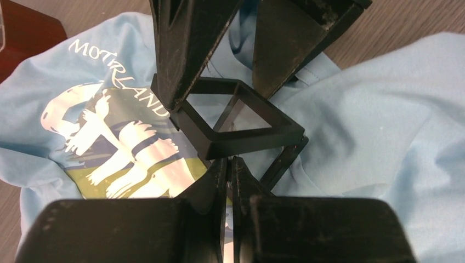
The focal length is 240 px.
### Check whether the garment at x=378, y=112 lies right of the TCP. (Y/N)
Y

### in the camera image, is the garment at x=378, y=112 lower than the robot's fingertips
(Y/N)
N

